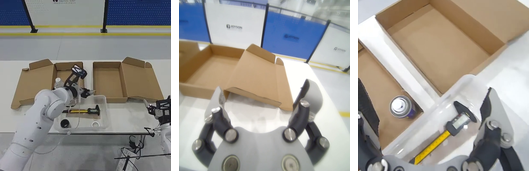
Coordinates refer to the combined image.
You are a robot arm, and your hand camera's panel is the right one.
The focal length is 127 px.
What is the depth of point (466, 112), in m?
0.32
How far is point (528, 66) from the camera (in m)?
0.36
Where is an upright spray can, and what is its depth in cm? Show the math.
Location: (400, 107)
Opposite edges: (402, 118), (403, 95)
Size in the image = √((403 - 402)² + (118 - 95)²) = 23 px
True size ≈ 4.3 cm
Depth = focal length · true size / size in the image = 127 · 4.3 / 23 = 23.7 cm
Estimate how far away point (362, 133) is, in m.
0.08
